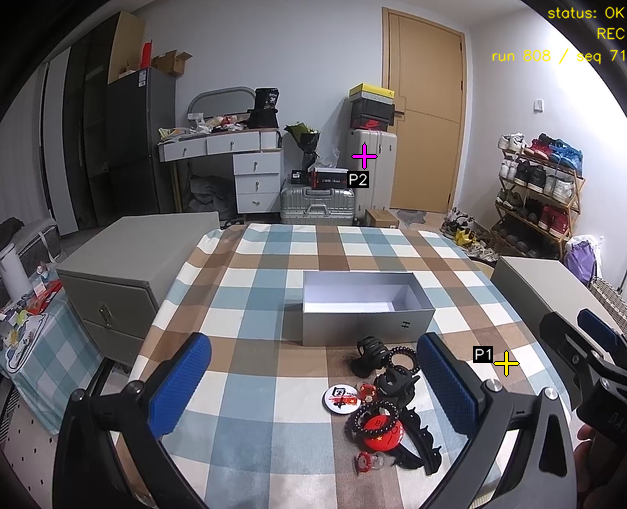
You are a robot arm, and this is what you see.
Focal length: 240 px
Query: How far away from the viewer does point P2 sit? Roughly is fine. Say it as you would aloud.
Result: One hundred fifty-four centimetres
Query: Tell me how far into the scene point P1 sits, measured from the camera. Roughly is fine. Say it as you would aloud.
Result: Twenty-seven centimetres
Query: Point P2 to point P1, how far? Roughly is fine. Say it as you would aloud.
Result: One hundred fifty-seven centimetres
